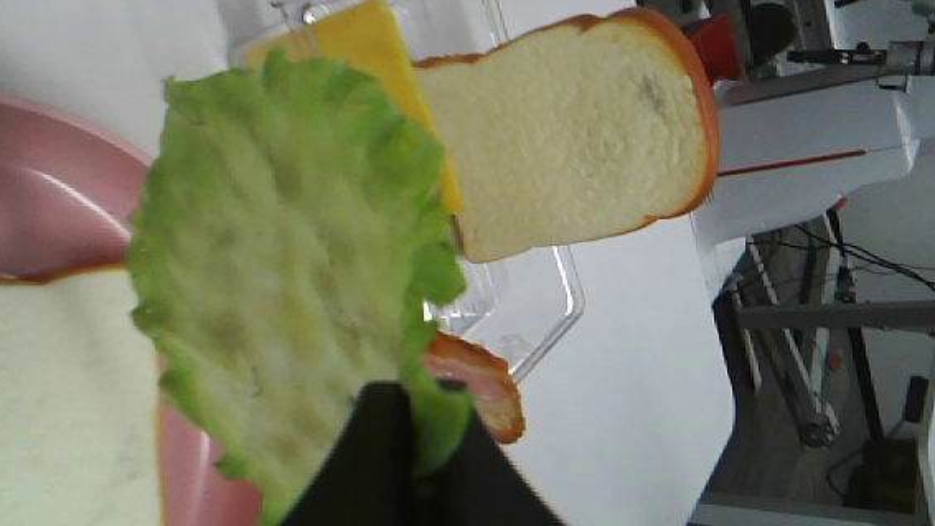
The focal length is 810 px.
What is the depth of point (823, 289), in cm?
339.7
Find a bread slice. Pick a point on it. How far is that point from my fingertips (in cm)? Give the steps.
Where the fingertips would meet: at (406, 439), depth ≈ 12.1 cm
Bread slice: at (581, 129), depth ≈ 36.5 cm
Ahead = object depth - fingertip depth = 36.5 - 12.1 = 24.4 cm
Right of the fingertips ≈ 7.8 cm
Down from the fingertips ≈ -7.5 cm
Straight-line distance = √(ahead² + right² + down²) = √(24.4² + 7.8² + (-7.5)²) = 26.7 cm
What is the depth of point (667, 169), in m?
0.353
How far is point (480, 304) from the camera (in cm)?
43.6
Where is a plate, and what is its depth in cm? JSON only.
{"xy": [2, 187], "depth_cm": 24.3}
